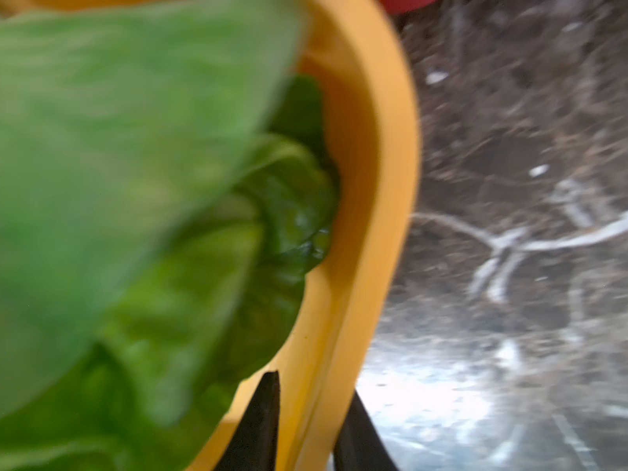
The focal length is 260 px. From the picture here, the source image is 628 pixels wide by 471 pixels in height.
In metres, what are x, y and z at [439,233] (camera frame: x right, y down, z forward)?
(0.058, -0.001, 0.124)

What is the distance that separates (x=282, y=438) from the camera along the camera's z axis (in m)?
0.100

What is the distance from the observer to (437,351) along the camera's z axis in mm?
128

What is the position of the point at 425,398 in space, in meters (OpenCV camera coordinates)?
(0.055, 0.075, 0.133)

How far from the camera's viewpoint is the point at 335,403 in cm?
6.5

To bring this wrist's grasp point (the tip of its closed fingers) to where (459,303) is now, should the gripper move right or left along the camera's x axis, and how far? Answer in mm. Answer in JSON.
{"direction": "right", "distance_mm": 69}

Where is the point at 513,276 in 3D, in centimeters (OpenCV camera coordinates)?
(8.7, 1.7, 11.9)

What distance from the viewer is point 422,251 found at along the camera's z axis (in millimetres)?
126

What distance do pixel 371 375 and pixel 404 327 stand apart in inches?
1.18

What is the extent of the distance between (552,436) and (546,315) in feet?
0.170

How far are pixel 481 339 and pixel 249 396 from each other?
0.114m

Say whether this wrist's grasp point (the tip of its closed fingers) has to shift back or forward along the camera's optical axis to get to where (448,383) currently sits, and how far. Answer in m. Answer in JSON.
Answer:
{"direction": "forward", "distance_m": 0.034}

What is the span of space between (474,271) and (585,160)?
59mm

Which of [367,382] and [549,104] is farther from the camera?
[367,382]

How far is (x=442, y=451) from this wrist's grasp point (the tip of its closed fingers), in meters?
0.090

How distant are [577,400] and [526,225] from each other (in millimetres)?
74

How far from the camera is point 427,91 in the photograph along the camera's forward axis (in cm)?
12.1

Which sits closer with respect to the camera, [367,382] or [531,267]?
[531,267]

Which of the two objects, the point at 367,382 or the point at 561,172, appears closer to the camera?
the point at 561,172

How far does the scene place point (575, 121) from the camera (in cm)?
11.0

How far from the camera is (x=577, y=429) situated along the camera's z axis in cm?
12.0

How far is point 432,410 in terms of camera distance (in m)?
0.133

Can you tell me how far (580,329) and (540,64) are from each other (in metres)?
0.105

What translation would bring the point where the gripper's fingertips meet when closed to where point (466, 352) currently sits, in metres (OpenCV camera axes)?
(0.073, 0.000, 0.030)

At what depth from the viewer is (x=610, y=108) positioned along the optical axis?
10.7 centimetres
